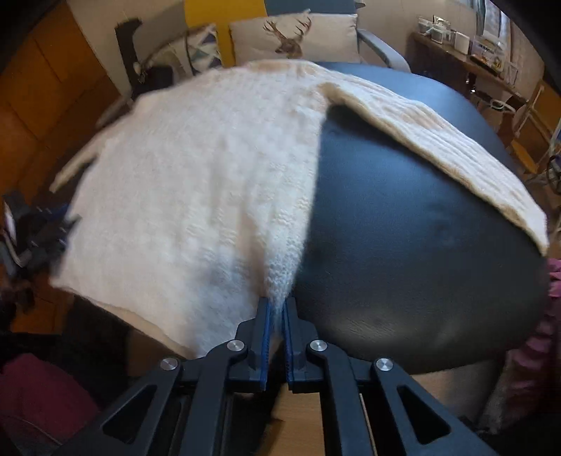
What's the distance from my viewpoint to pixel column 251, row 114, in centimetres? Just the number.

22.5

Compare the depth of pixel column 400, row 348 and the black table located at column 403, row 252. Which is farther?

black table located at column 403, row 252

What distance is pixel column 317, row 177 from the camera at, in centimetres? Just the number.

18.5

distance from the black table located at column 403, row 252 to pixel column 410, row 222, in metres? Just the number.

0.028

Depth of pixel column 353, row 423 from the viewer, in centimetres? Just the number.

4.1

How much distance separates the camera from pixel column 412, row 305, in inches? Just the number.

5.0

